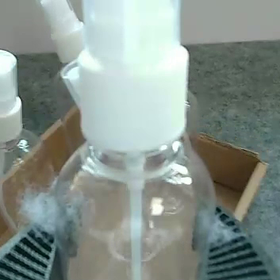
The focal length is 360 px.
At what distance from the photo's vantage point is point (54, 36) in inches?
8.10

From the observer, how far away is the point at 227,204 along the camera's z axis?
0.26 metres

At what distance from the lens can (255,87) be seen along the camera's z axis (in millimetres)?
346

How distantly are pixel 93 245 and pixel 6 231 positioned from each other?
197mm

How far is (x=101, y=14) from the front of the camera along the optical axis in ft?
0.20

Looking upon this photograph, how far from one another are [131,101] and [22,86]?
341mm

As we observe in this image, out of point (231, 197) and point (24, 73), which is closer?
point (231, 197)

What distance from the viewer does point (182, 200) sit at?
81mm

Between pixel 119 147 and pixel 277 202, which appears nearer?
pixel 119 147

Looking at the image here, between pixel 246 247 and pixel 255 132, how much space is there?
9.21 inches

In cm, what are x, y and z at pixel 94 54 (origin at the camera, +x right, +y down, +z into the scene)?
(-0.8, -1.6, 6.5)

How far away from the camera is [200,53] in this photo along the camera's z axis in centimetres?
39.1

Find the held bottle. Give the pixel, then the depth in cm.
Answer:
[128,185], 7.5 cm

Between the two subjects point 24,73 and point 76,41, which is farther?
point 24,73

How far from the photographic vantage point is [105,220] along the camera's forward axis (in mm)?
77

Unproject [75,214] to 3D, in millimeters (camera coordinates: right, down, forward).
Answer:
(-15, 17, 80)

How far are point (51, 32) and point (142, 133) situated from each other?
0.16 meters

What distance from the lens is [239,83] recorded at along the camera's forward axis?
1.156 ft
